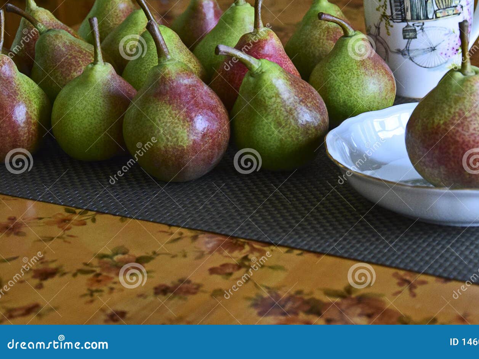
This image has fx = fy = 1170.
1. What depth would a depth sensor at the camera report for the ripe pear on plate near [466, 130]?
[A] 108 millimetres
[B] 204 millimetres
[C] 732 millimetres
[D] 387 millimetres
C
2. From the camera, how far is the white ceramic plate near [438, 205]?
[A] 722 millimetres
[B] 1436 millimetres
A
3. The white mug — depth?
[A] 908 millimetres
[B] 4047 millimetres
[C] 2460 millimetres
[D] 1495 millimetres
A
